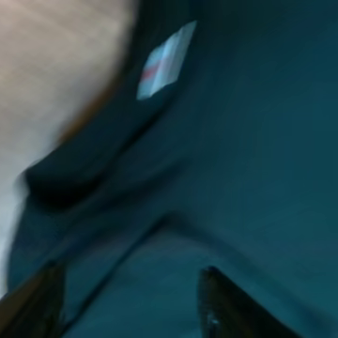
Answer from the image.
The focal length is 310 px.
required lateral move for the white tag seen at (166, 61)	right
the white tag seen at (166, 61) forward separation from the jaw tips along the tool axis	10.2 centimeters
